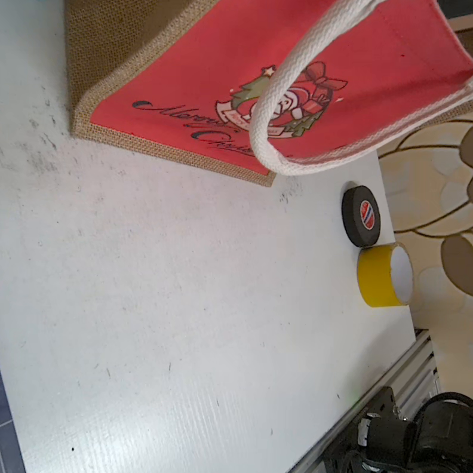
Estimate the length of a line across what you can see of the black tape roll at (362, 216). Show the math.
Actual size ≈ 8.6 cm
Edge pixels: (354, 187), (367, 247)
Size in pixels = sqrt((367 - 354)^2 + (247 - 187)^2) = 61 px
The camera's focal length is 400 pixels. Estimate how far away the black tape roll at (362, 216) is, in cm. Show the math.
Distance from the camera = focal length * actual size / size in pixels = 400 * 8.6 / 61 = 56.4 cm
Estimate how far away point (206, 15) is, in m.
0.22
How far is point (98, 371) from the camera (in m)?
0.31
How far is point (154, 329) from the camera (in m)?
0.35
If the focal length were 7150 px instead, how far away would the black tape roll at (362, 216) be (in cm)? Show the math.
Distance from the camera = focal length * actual size / size in pixels = 7150 * 8.6 / 61 = 1008.0 cm
